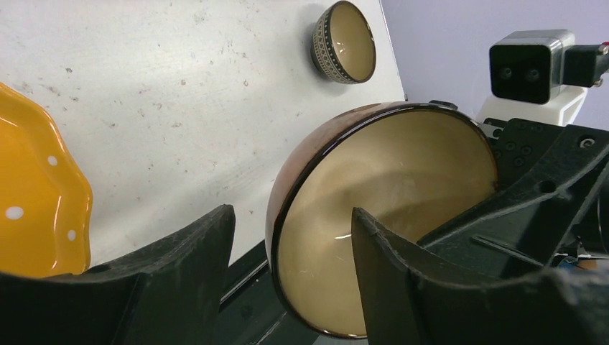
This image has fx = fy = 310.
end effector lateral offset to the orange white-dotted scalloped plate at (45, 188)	0.15 m to the left
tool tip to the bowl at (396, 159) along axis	0.05 m
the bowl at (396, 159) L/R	Right
